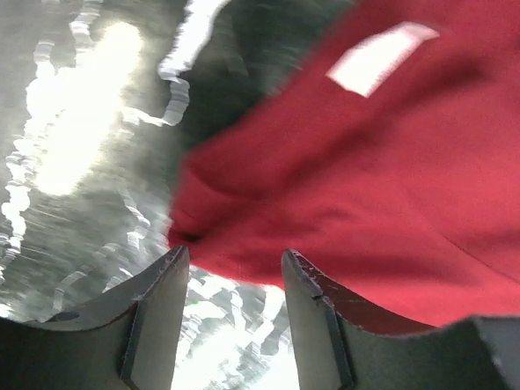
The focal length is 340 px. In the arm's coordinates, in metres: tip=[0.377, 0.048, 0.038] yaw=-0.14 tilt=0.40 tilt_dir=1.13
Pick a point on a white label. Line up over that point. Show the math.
White label: at (368, 63)
Going straight down, the gripper lands at: (229, 229)
Gap right in the image ~ 0.058 m
Gap up in the image ~ 0.077 m
Image right, in the arm's axes = (cos(yaw), sin(yaw)) = (cos(-0.14), sin(-0.14)) = (0.990, -0.140)
Image up, in the arm's axes = (-sin(yaw), cos(yaw)) = (0.140, 0.990)
Move = gap right * image right + gap up * image up = 0.058 * (0.990, -0.140) + 0.077 * (0.140, 0.990) = (0.068, 0.068) m
Target = tip + move = (0.377, 0.048) + (0.068, 0.068) = (0.445, 0.116) m
Distance to move = sqrt(0.068**2 + 0.068**2) = 0.096 m
Lined up to begin with (within 0.02 m)? 0.096 >= 0.02, so no
